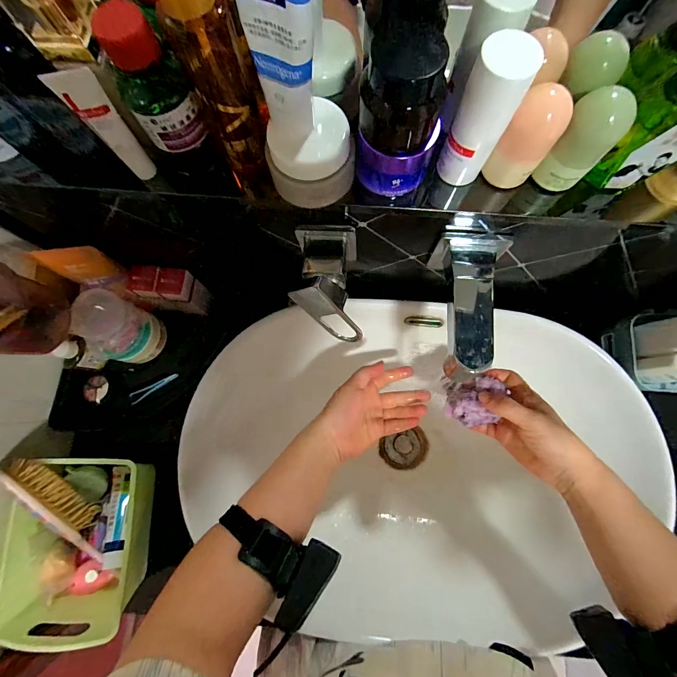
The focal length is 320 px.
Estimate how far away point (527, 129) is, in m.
0.210
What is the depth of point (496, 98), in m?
0.199
